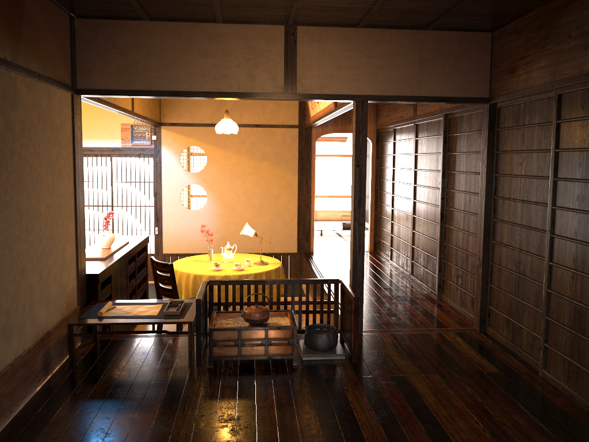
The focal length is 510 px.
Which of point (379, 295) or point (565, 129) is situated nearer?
point (565, 129)

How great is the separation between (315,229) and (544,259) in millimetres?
6723

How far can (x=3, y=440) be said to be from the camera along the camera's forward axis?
2.72m

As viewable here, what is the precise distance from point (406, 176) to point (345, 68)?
2.82 m

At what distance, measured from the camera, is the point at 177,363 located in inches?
148

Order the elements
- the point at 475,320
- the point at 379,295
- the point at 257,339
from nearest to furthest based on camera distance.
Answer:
the point at 257,339 → the point at 475,320 → the point at 379,295

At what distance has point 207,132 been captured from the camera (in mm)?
7984

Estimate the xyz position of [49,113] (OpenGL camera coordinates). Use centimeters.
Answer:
(-170, 65, -354)

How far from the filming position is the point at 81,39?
4.02 m

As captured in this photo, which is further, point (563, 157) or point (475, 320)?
point (475, 320)

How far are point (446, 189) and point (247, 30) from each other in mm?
2692

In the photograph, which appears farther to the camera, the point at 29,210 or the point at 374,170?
the point at 374,170

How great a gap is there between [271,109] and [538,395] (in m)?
5.80

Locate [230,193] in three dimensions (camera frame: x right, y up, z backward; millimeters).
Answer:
(-1020, 200, -8106)

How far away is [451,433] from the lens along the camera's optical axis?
284 cm

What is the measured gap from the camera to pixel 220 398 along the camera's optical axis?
3.22m

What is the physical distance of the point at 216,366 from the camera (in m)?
3.71

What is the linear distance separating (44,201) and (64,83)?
3.15ft

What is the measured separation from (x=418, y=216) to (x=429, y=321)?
5.63 ft

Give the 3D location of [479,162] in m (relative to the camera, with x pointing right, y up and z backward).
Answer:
(1.70, 0.40, -4.70)

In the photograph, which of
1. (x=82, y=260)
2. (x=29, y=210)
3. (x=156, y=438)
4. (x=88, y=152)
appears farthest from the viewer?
(x=88, y=152)

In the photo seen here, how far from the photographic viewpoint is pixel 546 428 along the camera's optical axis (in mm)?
2899

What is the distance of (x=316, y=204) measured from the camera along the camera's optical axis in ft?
54.9
